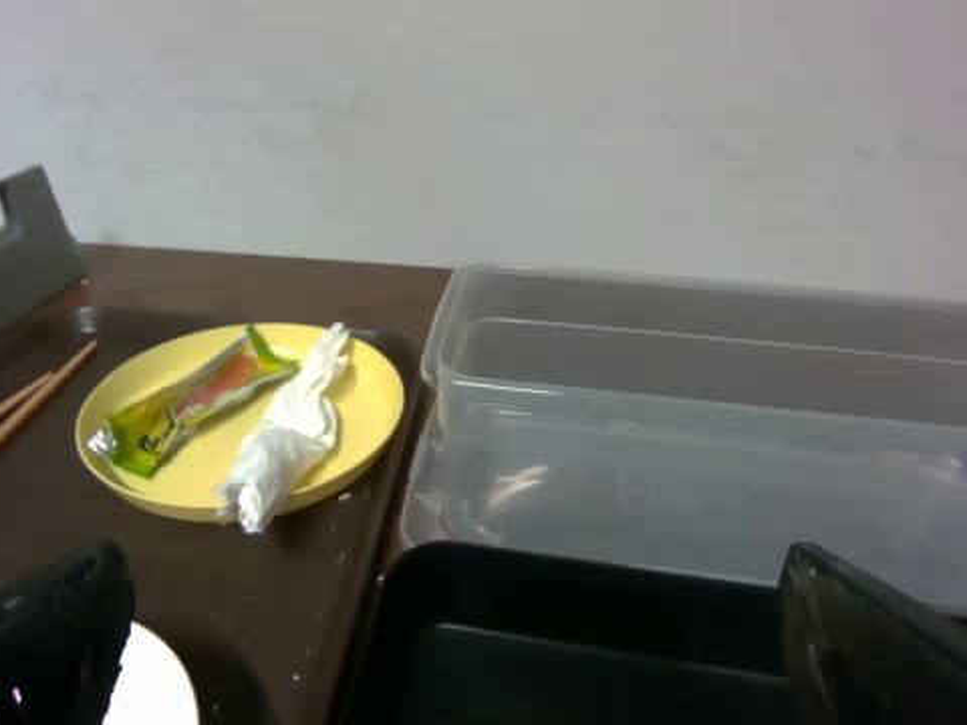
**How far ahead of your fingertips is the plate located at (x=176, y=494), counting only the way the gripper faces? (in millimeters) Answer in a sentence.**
The approach-axis offset between the TCP and the plate located at (x=176, y=494) is 207 millimeters.

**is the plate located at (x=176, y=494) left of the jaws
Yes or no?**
yes

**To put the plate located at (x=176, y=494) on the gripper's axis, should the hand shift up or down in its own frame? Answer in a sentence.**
For pointing at the plate located at (x=176, y=494), the required vertical shift in the gripper frame is down.

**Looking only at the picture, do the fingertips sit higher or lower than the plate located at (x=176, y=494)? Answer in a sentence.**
In the picture, the fingertips appear lower than the plate located at (x=176, y=494).

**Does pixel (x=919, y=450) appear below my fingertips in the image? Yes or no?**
No.

